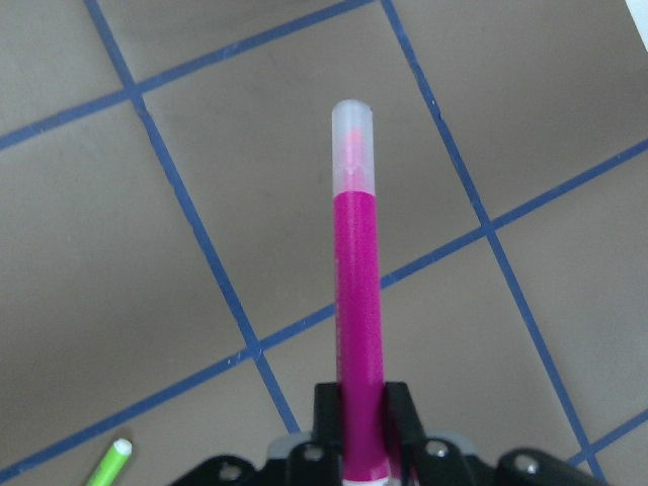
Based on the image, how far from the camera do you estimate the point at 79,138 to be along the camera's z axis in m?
0.385

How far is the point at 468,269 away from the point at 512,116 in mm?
152

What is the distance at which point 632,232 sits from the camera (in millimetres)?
462

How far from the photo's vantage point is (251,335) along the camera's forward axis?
1.320 ft

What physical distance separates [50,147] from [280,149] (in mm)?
187

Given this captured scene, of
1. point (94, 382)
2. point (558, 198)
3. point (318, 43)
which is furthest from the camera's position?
point (558, 198)

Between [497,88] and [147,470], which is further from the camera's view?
[497,88]

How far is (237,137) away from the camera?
0.406m

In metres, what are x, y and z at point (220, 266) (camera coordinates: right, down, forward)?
(-0.090, 0.020, 0.400)

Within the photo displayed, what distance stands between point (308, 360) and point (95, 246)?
0.659 feet

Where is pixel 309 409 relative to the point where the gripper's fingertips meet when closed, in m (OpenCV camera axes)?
(-0.026, 0.087, 0.248)

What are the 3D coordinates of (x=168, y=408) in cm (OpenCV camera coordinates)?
(-13.0, 13.7, 39.0)

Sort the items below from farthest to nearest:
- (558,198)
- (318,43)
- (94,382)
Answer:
(558,198), (318,43), (94,382)

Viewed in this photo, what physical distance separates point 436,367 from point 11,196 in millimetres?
386

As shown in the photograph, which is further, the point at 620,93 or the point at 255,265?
the point at 620,93

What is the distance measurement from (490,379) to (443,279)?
102mm

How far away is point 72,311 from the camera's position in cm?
38.0

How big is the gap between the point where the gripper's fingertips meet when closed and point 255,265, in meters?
0.258

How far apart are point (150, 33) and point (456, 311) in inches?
14.19

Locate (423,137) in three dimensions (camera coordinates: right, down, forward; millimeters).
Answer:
(89, -97, 432)

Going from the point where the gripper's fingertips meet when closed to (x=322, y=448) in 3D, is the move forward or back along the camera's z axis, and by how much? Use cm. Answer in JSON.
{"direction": "back", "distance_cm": 4.6}

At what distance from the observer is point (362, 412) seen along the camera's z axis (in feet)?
0.475

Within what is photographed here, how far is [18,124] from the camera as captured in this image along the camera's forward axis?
378 millimetres

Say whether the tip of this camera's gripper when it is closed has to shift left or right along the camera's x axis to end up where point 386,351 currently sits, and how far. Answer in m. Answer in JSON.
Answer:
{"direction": "right", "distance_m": 0.042}

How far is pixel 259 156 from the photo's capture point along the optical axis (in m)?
0.408

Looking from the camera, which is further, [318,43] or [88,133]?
[318,43]

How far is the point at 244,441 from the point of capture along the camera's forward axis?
0.399m
